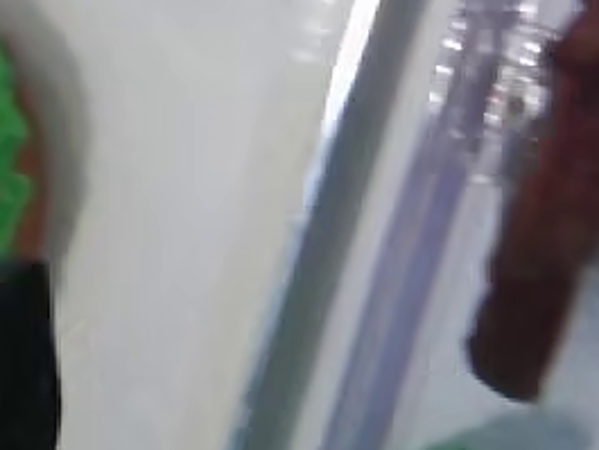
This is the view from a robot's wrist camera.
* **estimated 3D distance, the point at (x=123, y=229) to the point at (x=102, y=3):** 2.2 inches.
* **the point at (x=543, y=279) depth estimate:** 6.6 inches.
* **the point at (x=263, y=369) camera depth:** 10.7 inches.
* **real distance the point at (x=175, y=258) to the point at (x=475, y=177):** 3.1 inches.
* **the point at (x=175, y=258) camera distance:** 11.1 inches.
